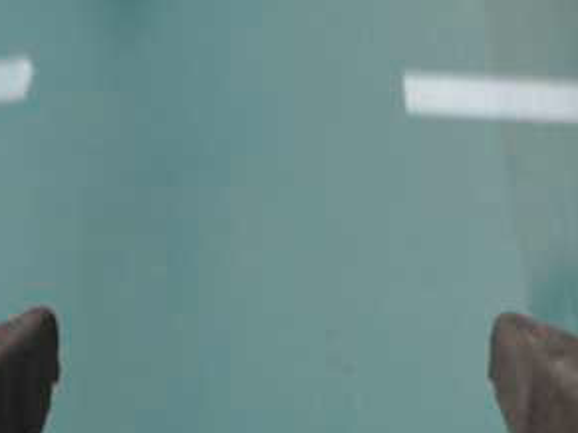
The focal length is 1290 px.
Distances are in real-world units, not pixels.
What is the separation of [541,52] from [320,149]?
0.336 feet

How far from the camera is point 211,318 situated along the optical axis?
43.2cm

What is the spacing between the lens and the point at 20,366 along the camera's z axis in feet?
0.443

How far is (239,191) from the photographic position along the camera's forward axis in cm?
46.4

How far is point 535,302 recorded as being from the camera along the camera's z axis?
0.445 meters

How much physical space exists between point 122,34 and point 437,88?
0.123 metres

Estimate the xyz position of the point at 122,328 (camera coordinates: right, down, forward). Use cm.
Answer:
(-5.6, 3.7, 42.7)

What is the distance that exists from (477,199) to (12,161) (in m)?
0.168

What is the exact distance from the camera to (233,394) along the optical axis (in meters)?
0.416

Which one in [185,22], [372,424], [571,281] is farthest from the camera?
[185,22]

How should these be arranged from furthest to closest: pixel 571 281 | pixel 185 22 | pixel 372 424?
pixel 185 22 → pixel 571 281 → pixel 372 424

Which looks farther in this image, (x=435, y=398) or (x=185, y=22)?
(x=185, y=22)

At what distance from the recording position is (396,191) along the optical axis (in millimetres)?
469

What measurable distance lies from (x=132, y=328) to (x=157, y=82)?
10.8cm

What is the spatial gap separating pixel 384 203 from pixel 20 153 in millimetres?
132

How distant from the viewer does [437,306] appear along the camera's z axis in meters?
0.441

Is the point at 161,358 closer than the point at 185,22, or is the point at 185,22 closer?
the point at 161,358

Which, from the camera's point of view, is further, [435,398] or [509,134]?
[509,134]

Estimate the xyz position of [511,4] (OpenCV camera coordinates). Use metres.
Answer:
(0.089, -0.085, 0.527)

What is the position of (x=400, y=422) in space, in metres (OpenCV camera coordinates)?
(0.036, 0.066, 0.414)

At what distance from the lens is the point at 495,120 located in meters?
0.492

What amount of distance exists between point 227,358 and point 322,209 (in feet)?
0.230

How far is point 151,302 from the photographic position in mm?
434
